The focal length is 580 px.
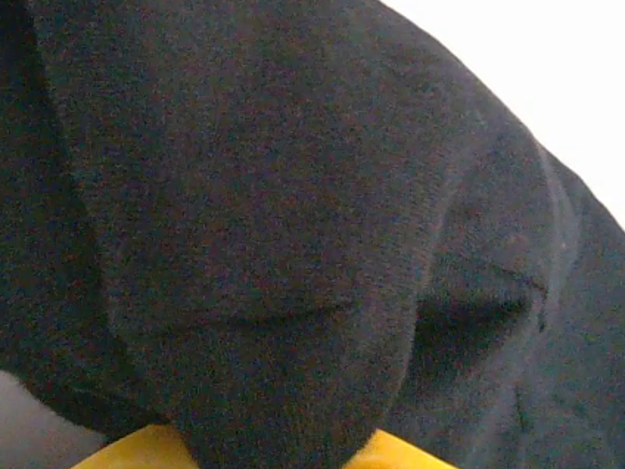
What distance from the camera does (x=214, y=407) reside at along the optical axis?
0.059 metres

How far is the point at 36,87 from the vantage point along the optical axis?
2.66 inches

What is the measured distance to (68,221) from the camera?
0.216 feet

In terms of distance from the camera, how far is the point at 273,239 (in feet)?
0.214

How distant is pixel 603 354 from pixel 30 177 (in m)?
0.238

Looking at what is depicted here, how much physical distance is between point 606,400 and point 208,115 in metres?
0.232

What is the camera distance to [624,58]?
0.270 metres

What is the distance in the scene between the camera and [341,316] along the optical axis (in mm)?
65

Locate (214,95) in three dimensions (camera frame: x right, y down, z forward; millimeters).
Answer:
(-12, -17, 68)

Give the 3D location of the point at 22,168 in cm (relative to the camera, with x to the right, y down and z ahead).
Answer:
(-3.5, -0.8, 6.6)

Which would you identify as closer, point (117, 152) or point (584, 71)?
point (117, 152)

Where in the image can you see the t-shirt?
[223, 233]

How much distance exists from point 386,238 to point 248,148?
20 millimetres

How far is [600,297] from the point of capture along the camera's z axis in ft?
0.802

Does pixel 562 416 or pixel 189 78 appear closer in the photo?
pixel 189 78

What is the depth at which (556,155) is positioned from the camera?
0.826 ft

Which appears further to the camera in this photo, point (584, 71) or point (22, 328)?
point (584, 71)

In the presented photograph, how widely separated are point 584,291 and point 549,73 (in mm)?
90
